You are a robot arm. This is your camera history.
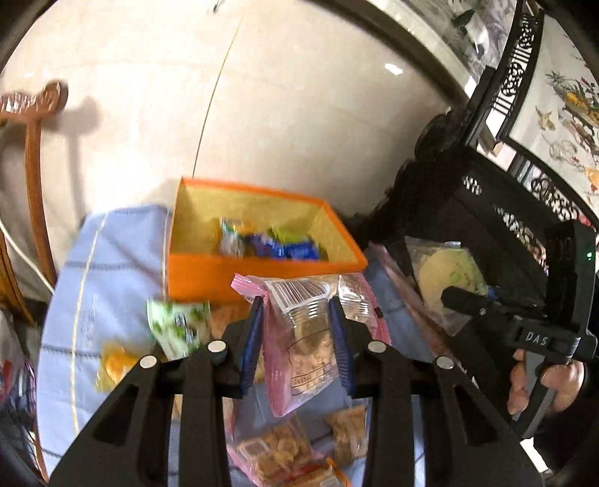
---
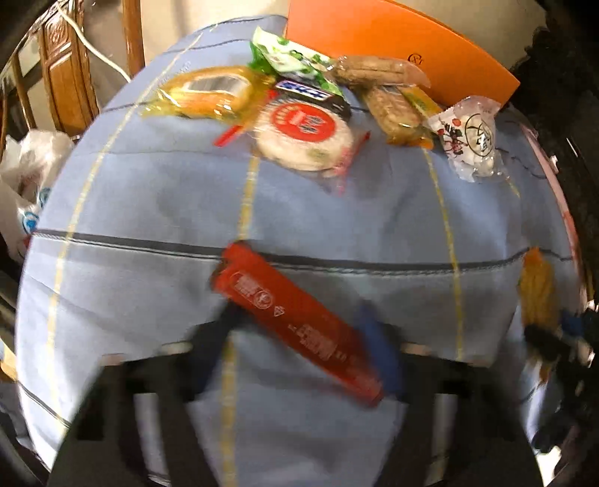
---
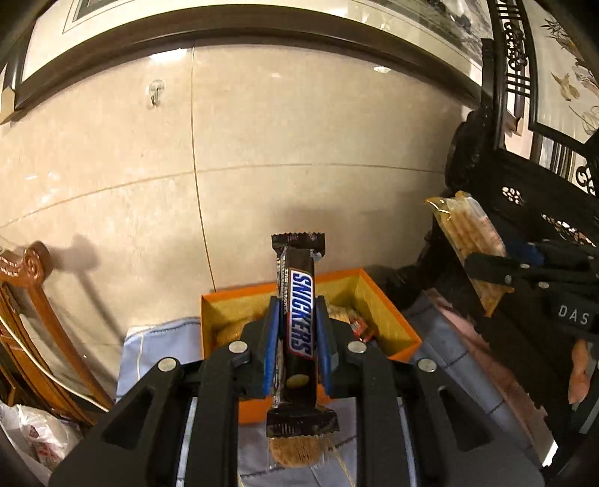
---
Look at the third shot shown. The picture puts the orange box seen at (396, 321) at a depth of 0.368 metres.
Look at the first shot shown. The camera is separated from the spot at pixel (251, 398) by 0.261 metres.
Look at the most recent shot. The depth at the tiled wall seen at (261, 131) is 0.313 metres.
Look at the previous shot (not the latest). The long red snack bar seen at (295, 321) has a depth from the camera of 0.108 metres.
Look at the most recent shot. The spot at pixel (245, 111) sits 0.290 metres from the camera.
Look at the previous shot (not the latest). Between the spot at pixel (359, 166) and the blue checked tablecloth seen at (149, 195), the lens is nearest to the blue checked tablecloth seen at (149, 195).
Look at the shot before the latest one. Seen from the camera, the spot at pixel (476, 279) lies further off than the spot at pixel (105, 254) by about 0.021 metres.
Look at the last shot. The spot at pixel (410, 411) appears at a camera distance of 0.056 metres.
